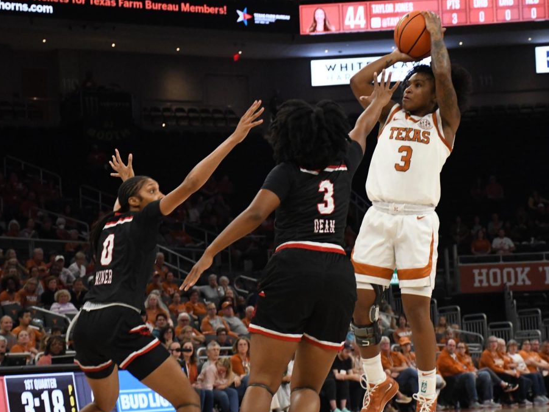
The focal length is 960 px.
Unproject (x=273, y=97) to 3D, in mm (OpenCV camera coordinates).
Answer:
(-34, -3052, 26928)

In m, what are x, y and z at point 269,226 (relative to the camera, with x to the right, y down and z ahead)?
(-0.13, 0.50, 23.21)

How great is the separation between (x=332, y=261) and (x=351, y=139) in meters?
0.74

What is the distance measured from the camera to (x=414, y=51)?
604 cm

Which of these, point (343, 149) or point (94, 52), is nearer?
point (343, 149)

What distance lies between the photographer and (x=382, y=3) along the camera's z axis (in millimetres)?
26466

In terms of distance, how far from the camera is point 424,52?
19.9 ft

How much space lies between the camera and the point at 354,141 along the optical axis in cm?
520

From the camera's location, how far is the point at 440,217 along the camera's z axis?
24.6 metres

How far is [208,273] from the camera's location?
20.1 meters

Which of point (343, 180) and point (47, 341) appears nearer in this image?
point (343, 180)

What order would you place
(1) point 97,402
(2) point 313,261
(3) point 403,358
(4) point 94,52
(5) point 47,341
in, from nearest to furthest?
(2) point 313,261 < (1) point 97,402 < (5) point 47,341 < (3) point 403,358 < (4) point 94,52

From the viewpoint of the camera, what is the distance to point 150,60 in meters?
28.4

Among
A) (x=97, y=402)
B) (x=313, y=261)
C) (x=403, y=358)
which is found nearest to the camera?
(x=313, y=261)

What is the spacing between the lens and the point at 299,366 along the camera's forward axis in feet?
16.3

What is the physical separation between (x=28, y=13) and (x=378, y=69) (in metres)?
19.0

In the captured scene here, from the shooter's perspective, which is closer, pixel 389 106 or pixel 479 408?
pixel 389 106

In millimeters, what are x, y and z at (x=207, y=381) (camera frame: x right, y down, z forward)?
(-839, 2204, 12034)

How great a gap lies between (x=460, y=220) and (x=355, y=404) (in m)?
10.7

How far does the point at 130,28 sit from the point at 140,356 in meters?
20.6

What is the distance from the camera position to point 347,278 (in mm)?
4801

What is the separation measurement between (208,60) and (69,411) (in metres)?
20.4

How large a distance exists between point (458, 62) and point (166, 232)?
11.9m
